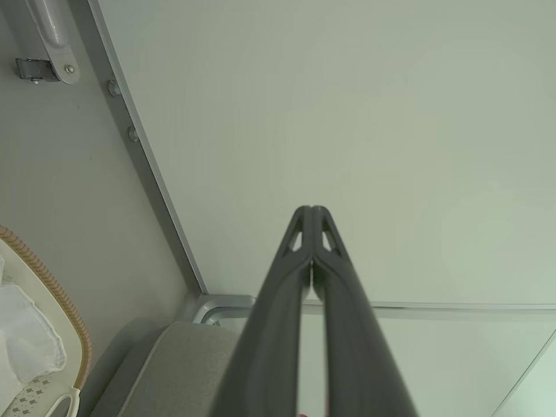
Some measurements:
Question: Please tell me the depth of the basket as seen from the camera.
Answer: 38.2 centimeters

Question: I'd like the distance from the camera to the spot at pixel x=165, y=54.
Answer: 54.0 centimeters

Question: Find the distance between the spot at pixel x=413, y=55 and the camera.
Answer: 45.5 centimeters

